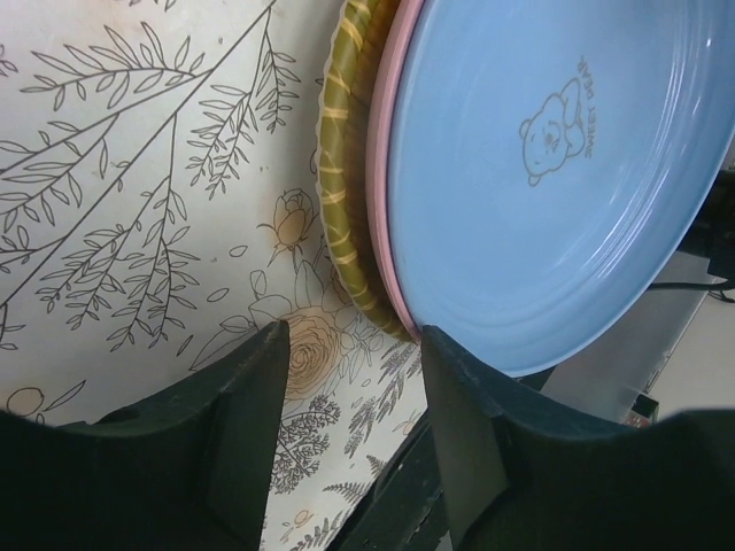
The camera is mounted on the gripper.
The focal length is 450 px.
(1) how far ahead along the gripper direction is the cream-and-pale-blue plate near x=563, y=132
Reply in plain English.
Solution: Still 0.086 m.
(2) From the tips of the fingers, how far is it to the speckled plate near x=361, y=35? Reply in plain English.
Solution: That's about 0.088 m.
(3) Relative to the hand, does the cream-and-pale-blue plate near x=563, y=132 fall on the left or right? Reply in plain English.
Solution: Right, judging by the image.
